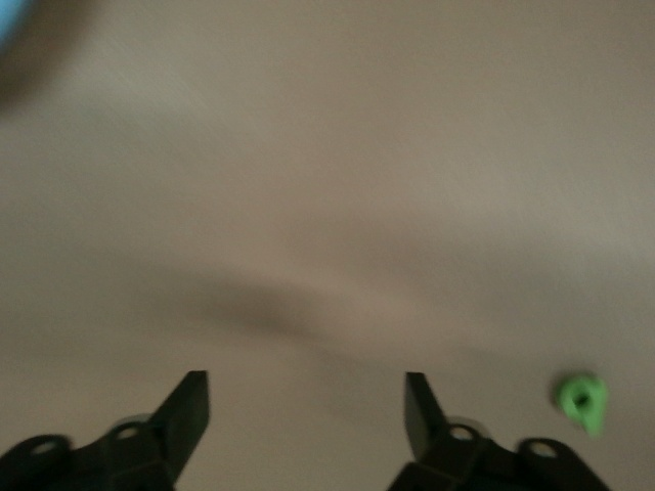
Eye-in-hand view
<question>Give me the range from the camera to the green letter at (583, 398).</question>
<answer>Approx. 23.0 centimetres</answer>
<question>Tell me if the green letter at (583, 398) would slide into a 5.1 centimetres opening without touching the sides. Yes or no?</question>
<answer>Yes</answer>
